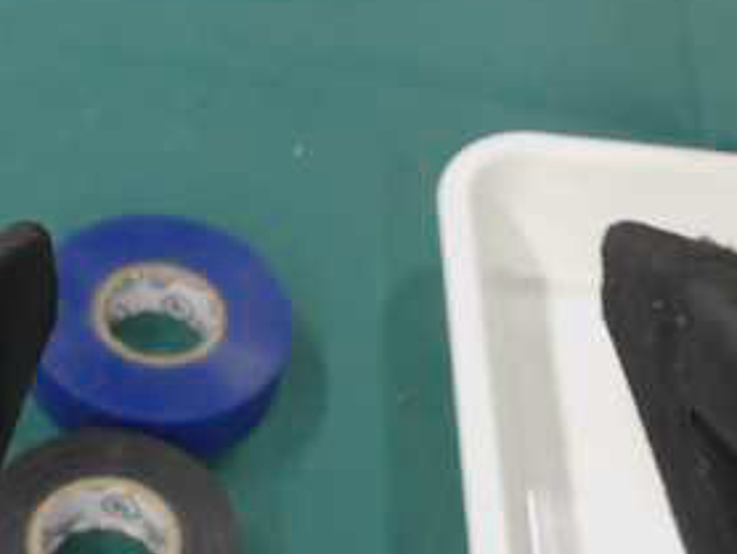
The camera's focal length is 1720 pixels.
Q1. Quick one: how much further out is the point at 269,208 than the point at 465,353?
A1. approximately 0.071 metres

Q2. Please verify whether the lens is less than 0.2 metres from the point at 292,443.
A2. no

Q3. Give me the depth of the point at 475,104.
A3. approximately 0.569 metres

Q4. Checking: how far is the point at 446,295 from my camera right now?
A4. approximately 0.510 metres

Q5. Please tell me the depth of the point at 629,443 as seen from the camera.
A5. approximately 0.486 metres

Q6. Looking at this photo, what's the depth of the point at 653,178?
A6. approximately 0.508 metres

